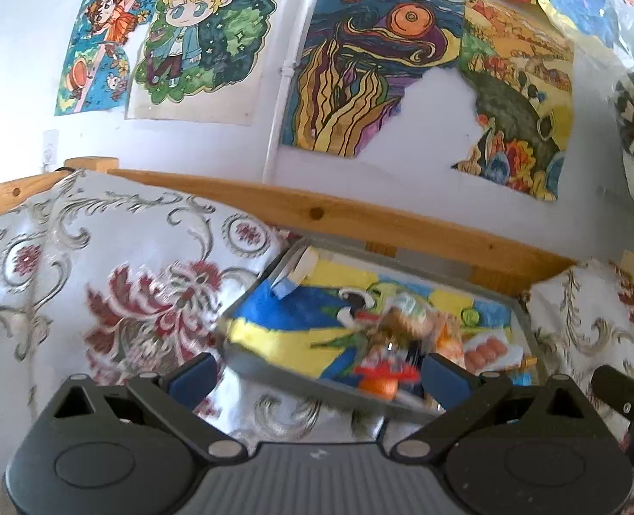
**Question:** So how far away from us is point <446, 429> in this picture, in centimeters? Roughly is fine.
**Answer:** 6 centimeters

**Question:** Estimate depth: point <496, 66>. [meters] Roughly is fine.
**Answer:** 0.43 meters

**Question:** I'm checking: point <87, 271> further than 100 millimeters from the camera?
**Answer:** yes

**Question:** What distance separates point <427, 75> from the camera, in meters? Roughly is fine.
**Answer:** 0.46 meters

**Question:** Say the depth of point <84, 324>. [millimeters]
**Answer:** 222 millimeters

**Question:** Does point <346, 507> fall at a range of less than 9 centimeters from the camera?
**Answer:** yes

